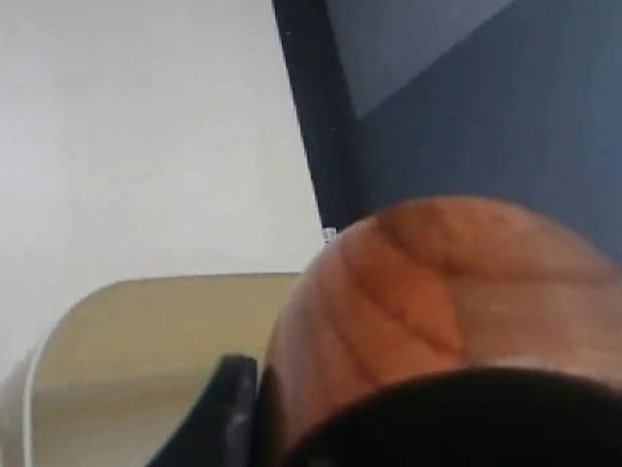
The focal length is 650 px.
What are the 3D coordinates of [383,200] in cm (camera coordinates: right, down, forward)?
(10.3, -4.7, 93.9)

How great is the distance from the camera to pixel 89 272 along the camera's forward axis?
1.394ft

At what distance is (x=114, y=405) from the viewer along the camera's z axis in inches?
15.66

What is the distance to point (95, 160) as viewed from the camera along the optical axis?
46.2 cm

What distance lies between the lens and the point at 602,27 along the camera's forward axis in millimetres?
711

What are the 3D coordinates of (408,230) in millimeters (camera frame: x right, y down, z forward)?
(15, 0, 102)

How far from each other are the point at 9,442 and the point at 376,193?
2.438 ft

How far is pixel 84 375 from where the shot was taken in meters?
0.380

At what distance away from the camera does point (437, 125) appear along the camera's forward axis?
2.868 ft

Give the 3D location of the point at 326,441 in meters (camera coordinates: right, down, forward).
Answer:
(0.002, 0.027, 0.085)

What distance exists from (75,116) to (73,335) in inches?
8.32

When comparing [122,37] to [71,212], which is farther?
[122,37]

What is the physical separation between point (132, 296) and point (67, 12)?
30.4cm

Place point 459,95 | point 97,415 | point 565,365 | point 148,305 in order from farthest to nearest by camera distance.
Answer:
point 459,95 > point 97,415 > point 148,305 > point 565,365

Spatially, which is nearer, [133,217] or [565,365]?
[565,365]

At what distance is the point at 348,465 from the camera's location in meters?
0.081

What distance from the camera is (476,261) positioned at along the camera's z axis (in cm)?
9.3

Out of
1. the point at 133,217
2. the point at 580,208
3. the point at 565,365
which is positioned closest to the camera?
the point at 565,365

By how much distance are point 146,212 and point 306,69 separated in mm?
565

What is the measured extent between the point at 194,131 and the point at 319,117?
450mm

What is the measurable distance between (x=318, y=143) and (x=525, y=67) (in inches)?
11.59

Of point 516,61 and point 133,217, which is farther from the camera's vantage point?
point 516,61

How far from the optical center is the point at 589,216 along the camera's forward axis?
2.332ft
